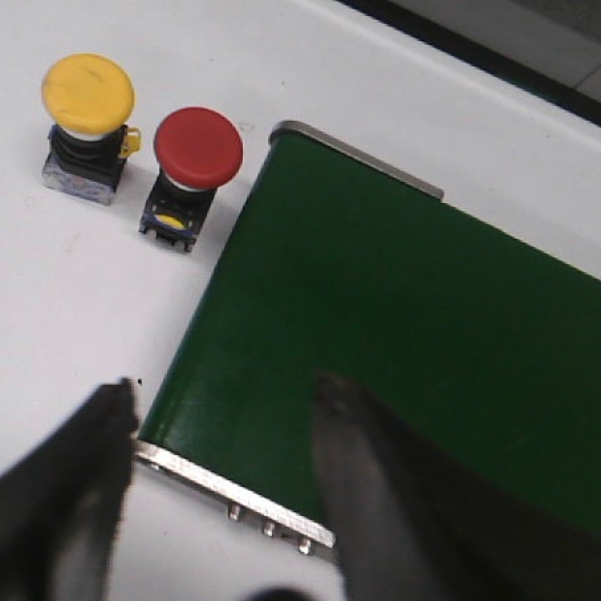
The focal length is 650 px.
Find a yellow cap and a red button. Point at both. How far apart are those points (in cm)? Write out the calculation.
Yellow cap: pixel (86, 93), depth ≈ 27.1 cm
Red button: pixel (197, 142), depth ≈ 27.3 cm
Offset across the image ≈ 5.0 cm
Depth offset = 27.3 − 27.1 = 0.2 cm
Total distance = √(offset across the image² + depth offset²) = √(5.0² + 0.2²) = 5.0 cm
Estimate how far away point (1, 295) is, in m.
0.310
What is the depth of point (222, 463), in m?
0.235
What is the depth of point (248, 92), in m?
0.380
